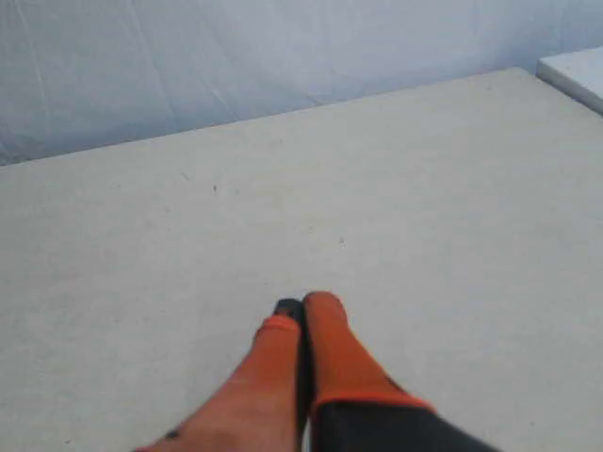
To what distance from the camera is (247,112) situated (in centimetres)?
72.1

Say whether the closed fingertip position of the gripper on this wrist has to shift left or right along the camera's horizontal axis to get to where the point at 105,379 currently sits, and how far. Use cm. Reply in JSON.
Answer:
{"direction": "left", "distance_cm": 14.0}

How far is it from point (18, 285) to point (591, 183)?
1.765 feet

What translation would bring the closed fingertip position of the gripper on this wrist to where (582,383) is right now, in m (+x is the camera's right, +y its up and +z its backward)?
(0.165, -0.071, -0.157)

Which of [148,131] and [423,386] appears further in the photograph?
[148,131]

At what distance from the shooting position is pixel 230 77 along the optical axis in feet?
2.25

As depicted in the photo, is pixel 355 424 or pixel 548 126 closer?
pixel 355 424

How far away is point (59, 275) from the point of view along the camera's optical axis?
44.5cm

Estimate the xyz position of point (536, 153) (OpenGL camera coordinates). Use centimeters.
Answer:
(24.2, 5.5, -48.0)

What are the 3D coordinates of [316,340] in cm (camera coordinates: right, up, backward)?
(0.3, -2.7, -9.5)

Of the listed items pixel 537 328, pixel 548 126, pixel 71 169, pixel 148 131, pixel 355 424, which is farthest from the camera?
pixel 148 131

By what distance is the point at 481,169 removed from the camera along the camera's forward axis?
1.548 ft

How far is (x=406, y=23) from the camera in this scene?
2.144 ft

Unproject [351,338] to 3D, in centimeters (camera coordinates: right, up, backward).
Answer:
(1.1, -2.7, -9.5)

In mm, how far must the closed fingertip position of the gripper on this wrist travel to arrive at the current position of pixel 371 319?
231

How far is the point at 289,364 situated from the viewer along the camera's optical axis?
3.33 inches

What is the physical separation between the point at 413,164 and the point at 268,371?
1.458 feet

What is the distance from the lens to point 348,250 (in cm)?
40.6

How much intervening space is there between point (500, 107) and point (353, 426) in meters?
0.58

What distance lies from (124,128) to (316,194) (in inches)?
15.25

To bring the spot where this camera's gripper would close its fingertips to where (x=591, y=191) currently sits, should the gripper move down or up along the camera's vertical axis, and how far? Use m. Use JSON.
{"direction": "up", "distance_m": 0.047}

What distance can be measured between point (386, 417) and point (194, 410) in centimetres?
27.0

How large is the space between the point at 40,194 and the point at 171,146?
17.2cm

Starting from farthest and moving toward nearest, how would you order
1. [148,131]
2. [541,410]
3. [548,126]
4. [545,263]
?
[148,131] → [548,126] → [545,263] → [541,410]

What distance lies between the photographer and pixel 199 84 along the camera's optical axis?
2.253 ft

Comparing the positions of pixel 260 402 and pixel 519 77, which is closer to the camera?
pixel 260 402

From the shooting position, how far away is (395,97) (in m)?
0.65
